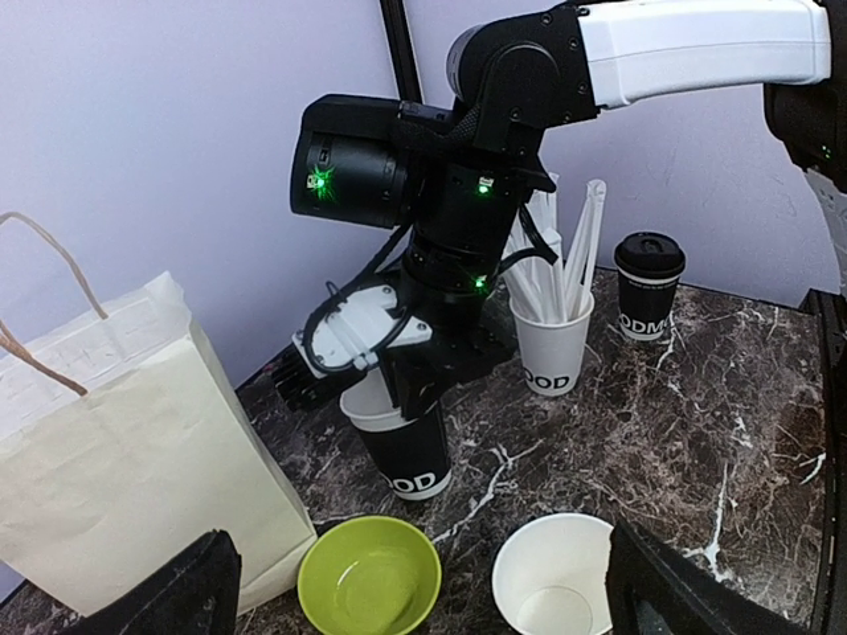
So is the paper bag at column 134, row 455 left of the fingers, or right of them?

Left.

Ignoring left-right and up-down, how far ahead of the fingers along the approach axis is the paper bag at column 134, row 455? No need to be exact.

Roughly 4in.

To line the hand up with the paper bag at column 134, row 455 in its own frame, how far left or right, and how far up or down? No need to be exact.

6in left and 3in down.

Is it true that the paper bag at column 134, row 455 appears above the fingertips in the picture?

Yes.

